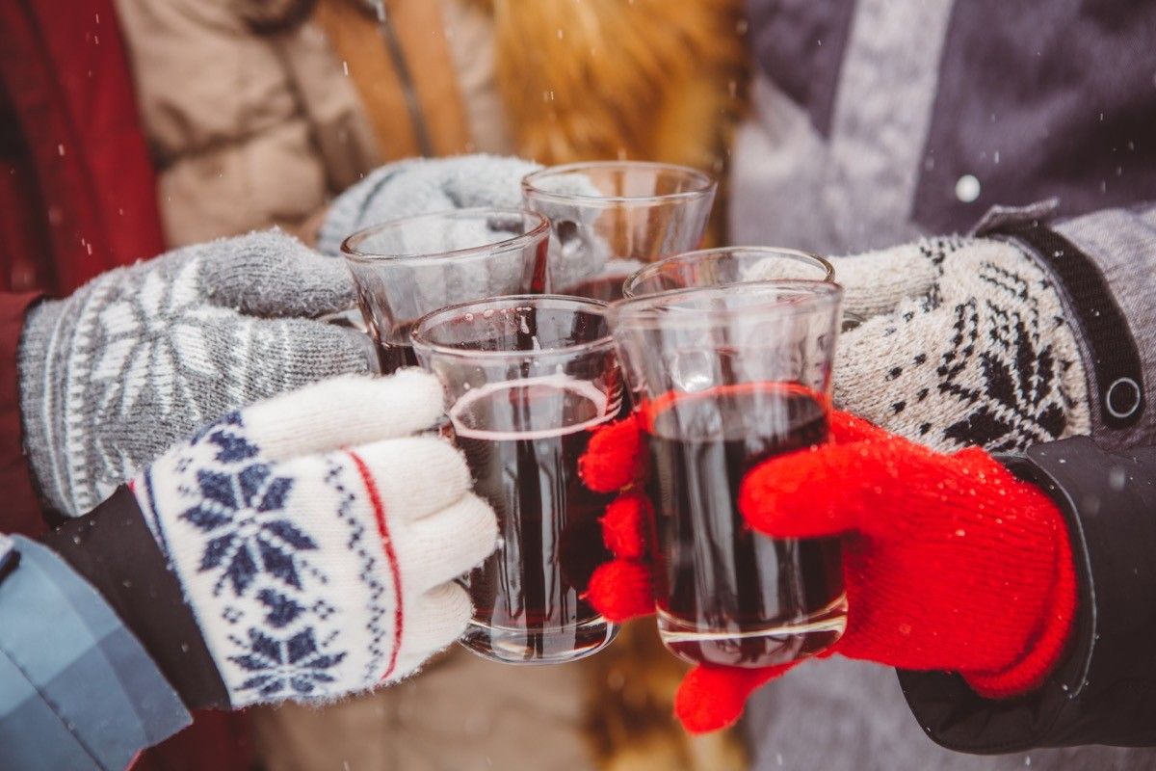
The clear glass tumbler near (711, 444) sits 0.403 metres from the camera.
In this image, the depth of the red knitted glove near (903, 566) is roughly 0.425 metres.
In this photo, of the cream patterned mitten near (323, 537) and pixel (73, 164), the more distant one is pixel (73, 164).
Of the gray knitted glove near (171, 357) and the black elastic cuff near (143, 593), the one with the larger depth is the gray knitted glove.
Pixel (496, 499) and pixel (1125, 147) differ in depth, and the closer of them is pixel (496, 499).
Looking through the camera, pixel (720, 358) is about 0.405 metres away.
The segment joining the clear glass tumbler near (711, 444) and the cream patterned mitten near (323, 537) has a length of 0.131 metres.
